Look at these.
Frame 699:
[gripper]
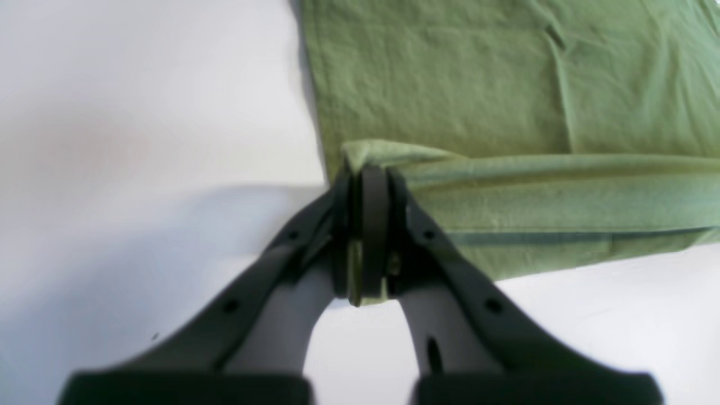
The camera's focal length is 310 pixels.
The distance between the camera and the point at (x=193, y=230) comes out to 7 inches.
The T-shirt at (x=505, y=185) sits 7 inches from the camera.
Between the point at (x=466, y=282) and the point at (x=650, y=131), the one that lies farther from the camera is the point at (x=650, y=131).
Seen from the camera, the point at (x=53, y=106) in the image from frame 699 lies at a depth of 6 inches.
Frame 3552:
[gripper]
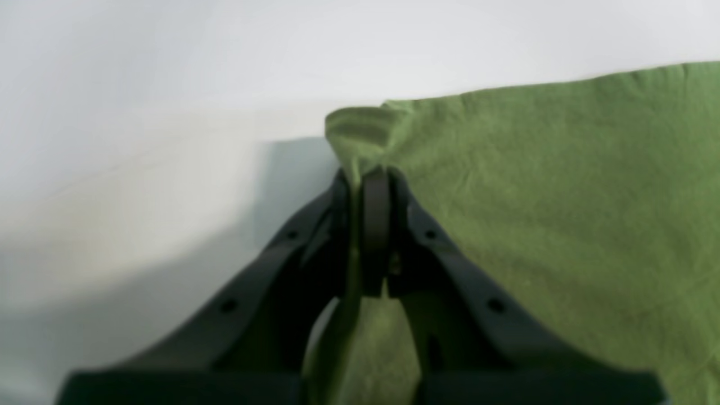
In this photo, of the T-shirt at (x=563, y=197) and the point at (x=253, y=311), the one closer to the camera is the point at (x=253, y=311).
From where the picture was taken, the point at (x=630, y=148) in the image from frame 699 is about 9 inches away.
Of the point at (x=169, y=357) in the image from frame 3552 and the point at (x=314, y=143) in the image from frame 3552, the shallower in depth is the point at (x=169, y=357) in the image from frame 3552.
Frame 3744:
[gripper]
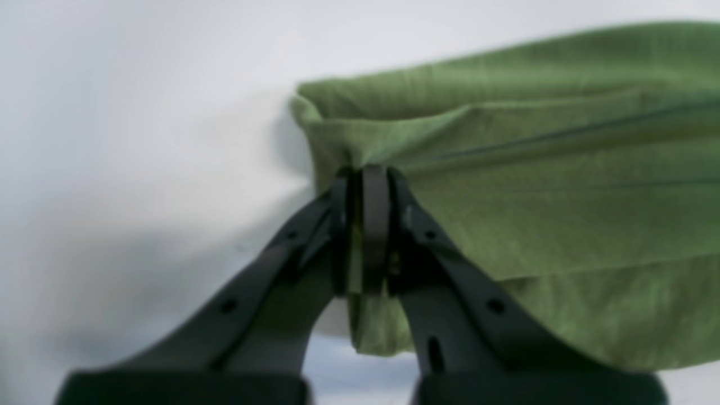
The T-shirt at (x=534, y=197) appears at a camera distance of 6 inches.
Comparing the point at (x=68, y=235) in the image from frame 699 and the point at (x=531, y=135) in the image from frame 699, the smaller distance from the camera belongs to the point at (x=68, y=235) in the image from frame 699.
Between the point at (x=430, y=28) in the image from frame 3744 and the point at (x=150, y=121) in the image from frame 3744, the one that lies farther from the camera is the point at (x=150, y=121) in the image from frame 3744.
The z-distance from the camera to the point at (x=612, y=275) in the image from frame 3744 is 5 inches.
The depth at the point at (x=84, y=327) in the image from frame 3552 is 4 inches.
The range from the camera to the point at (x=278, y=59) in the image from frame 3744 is 6 inches.
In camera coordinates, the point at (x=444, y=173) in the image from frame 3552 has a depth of 5 inches.
